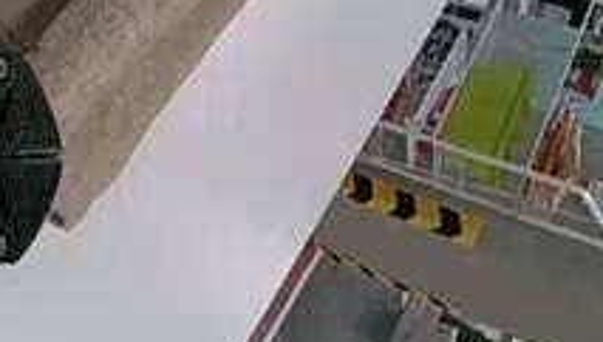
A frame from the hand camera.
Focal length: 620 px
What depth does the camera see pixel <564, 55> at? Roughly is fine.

~7ft

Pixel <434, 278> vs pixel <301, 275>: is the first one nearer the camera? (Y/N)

Y

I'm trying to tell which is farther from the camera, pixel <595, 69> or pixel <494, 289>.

Pixel <494, 289>

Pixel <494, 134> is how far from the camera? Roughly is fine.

~6ft

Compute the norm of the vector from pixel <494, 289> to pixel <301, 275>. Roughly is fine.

~3ft

